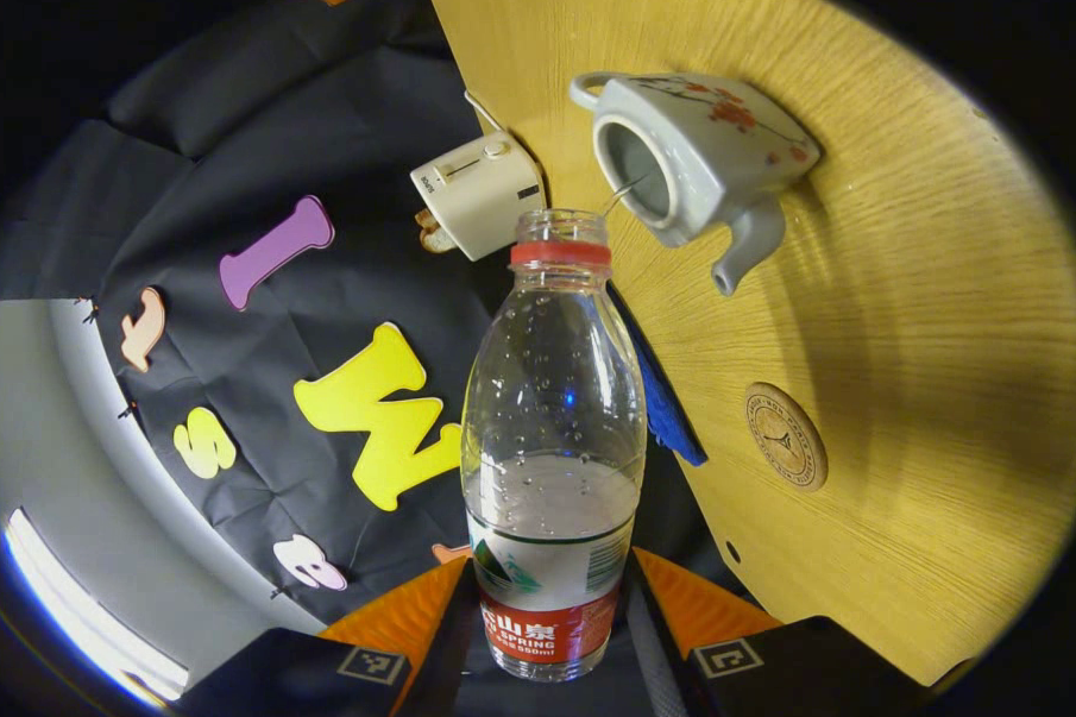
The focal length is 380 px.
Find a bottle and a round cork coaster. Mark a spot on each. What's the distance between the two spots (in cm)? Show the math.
Bottle: pixel (552, 423), depth ≈ 9.5 cm
Round cork coaster: pixel (785, 432), depth ≈ 29.3 cm
Offset in the image plane ≈ 20.9 cm
Depth offset = 29.3 - 9.5 = 19.8 cm
Distance = √(offset in the image plane² + depth offset²) = √(20.9² + 19.8²) = 28.8 cm
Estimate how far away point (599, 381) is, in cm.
9.8
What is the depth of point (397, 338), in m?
0.599
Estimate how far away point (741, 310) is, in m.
0.267
